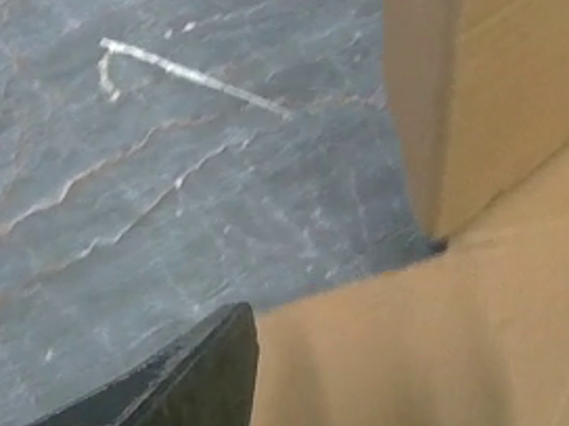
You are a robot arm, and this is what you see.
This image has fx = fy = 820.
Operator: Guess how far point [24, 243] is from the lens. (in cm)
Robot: 24.1
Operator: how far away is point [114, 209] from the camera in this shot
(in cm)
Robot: 24.3
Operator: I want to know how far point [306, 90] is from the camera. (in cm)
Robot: 25.8
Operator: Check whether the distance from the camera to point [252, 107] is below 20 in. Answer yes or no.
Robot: yes
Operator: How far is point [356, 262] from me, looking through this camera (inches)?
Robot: 8.9
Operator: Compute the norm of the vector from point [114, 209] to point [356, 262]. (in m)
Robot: 0.071
